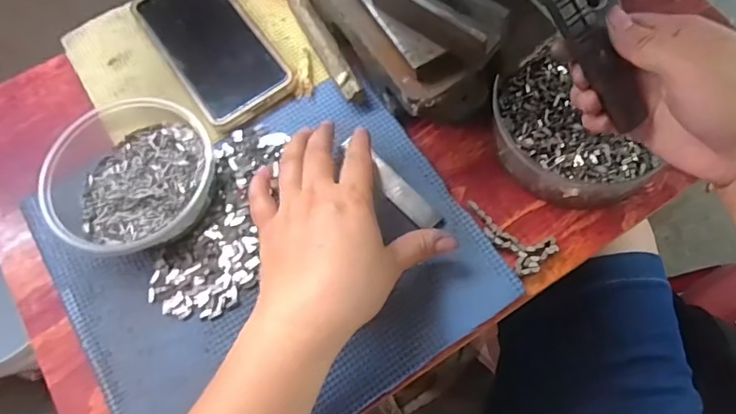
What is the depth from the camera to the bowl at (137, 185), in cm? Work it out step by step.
Edges: (39, 173), (216, 173)
True size parallel to the image plane ≈ 12.5 cm
Apparent size = 216 - 39 = 177 px
Focal length ≈ 500 px
Distance from the camera = focal length * true size / apparent size = 500 * 12.5 / 177 = 35.3 cm
